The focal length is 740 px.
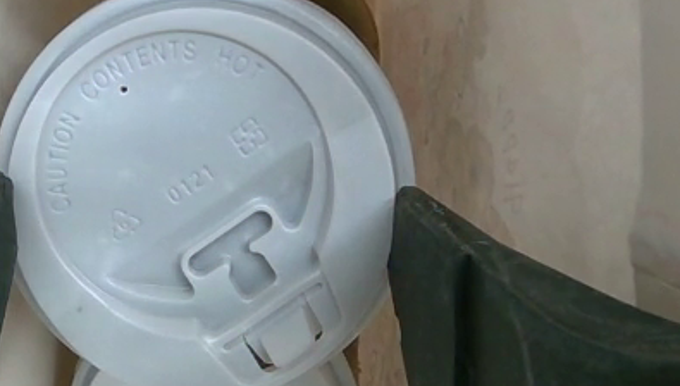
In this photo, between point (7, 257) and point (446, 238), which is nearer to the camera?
point (446, 238)

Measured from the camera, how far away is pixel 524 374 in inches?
3.29

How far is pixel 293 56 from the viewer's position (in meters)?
0.133

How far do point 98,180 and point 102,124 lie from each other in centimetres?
1.1

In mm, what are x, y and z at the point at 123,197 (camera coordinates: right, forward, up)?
(-42, 139, -1)

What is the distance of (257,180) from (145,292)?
0.031m

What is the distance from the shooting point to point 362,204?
142mm

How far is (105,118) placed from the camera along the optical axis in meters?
0.135

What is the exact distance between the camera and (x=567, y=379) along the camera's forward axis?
0.242 feet

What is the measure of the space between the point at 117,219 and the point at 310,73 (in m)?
0.047

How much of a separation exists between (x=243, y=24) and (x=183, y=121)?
0.022m

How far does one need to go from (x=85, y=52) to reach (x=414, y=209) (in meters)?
0.065

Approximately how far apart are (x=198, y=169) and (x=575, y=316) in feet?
0.251

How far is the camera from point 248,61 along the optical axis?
0.134 meters

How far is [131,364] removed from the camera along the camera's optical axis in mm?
143

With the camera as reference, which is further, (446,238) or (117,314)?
(117,314)

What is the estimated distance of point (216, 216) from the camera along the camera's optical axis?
0.141m

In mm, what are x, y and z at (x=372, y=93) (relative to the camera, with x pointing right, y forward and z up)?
(6, 139, 19)

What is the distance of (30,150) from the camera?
0.134 meters

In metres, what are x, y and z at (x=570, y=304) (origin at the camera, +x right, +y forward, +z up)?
(0.026, 0.091, -0.012)
